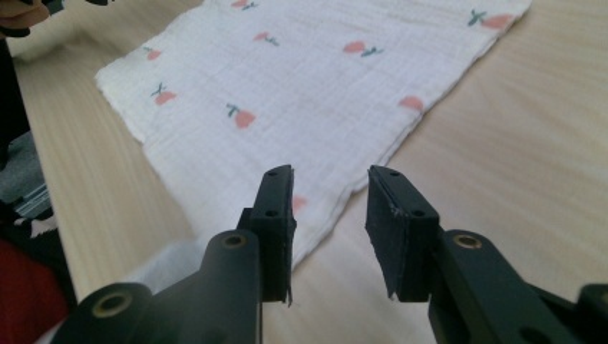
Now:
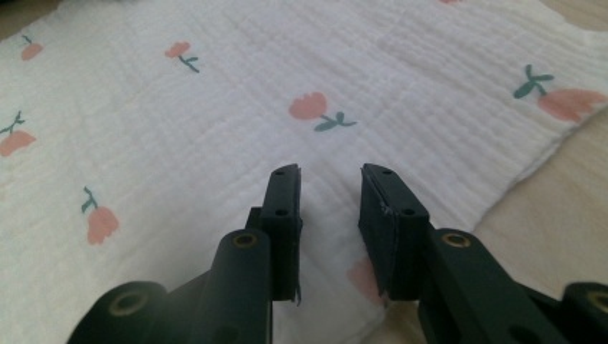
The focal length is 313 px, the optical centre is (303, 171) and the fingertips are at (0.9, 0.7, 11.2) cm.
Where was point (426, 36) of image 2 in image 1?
[414, 7]
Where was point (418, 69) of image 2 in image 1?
[412, 23]
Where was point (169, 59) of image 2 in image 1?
[258, 41]
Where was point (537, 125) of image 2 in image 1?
[480, 35]
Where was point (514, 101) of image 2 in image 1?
[467, 27]
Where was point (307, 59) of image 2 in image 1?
[346, 27]
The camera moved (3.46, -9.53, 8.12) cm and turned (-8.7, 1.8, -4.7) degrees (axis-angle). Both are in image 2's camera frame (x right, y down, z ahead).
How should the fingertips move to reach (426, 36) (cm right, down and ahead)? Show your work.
Match in image 1: (414, 7)
Lens distortion: small
Corrected for the turn = (414, 7) rotated by (8.7, -1.8, 4.7) degrees = (429, -46)
Shift in y = -46 - 36 = -82 px
Pixels from centre = -46 - 171 = -217 px
Depth = (focal length * move down - pixels from centre * move ahead) / shift = (313 * (-9.53) - (-217) * 8.12) / (-82) = (-2982.89 - (-1762.04)) / (-82) = -1220.85 / (-82) = 14.9 cm
Right of the camera = (x - centre x) * depth / focal length = (426 - 303) * 14.9 / 313 = 5.9 cm
Down from the camera = (y - centre y) * depth / focal length = (36 - 171) * 14.9 / 313 = -6.4 cm
Offset = (right, down, depth) - fingertips = (5.9, -6.4, 14.9) - (0.9, 0.7, 11.2) = (5.0, -7.1, 3.7) cm
Between the fingers? no
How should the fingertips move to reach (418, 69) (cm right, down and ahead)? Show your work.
Match in image 1: (412, 23)
Lens distortion: small
Corrected for the turn = (412, 23) rotated by (8.7, -1.8, 4.7) degrees = (425, -28)
Shift in y = -28 - 69 = -97 px
Pixels from centre = -28 - 171 = -199 px
Depth = (focal length * move down - pixels from centre * move ahead) / shift = (313 * (-9.53) - (-199) * 8.12) / (-97) = (-2982.89 - (-1615.88)) / (-97) = -1367.01 / (-97) = 14.1 cm
Right of the camera = (x - centre x) * depth / focal length = (418 - 303) * 14.1 / 313 = 5.2 cm
Down from the camera = (y - centre y) * depth / focal length = (69 - 171) * 14.1 / 313 = -4.6 cm
Offset = (right, down, depth) - fingertips = (5.2, -4.6, 14.1) - (0.9, 0.7, 11.2) = (4.3, -5.3, 2.9) cm
Between the fingers? no
